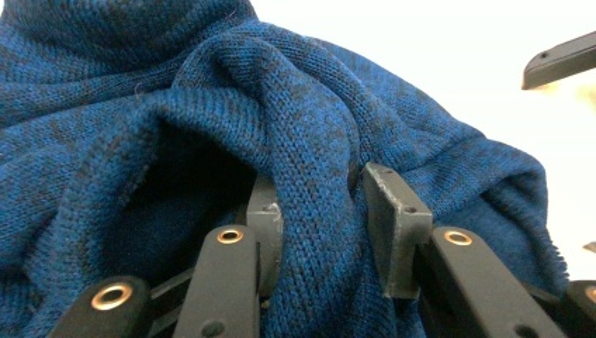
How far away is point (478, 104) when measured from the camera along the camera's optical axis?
0.588 feet

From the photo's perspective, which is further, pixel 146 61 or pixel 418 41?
pixel 418 41

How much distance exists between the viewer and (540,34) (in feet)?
0.676

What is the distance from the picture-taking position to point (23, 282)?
0.077 metres

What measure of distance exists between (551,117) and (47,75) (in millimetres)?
247

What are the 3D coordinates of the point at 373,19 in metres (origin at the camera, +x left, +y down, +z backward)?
(-0.047, -0.095, -0.191)

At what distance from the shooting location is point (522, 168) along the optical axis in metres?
0.107

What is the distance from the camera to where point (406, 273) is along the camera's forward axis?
0.251 ft

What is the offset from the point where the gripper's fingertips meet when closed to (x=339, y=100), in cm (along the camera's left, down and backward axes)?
(-0.3, -2.8, 2.0)

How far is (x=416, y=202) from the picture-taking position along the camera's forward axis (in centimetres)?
7.8

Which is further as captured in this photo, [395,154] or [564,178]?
[564,178]

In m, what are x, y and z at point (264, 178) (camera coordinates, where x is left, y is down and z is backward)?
(0.010, 0.003, -0.088)

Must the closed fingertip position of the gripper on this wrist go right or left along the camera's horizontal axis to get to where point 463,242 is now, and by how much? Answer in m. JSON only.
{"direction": "right", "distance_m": 0.028}

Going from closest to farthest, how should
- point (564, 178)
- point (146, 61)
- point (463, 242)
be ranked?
point (463, 242), point (146, 61), point (564, 178)

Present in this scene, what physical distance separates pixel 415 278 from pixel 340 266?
1.9 cm

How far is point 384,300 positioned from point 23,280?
9.3 centimetres

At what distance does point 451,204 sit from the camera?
96mm

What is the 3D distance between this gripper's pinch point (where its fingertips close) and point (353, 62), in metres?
0.066

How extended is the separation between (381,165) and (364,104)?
20 mm

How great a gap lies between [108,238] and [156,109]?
0.036m

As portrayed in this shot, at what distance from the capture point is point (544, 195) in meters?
0.114

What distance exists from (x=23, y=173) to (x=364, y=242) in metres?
0.091

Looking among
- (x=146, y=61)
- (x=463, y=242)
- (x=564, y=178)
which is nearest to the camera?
(x=463, y=242)

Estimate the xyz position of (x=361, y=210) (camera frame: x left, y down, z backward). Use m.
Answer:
(-0.019, 0.012, -0.092)

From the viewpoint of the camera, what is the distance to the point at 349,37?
183mm

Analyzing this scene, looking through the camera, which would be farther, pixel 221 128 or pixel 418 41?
pixel 418 41

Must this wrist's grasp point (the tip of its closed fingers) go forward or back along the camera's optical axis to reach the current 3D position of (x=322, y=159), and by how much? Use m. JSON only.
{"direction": "back", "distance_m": 0.034}
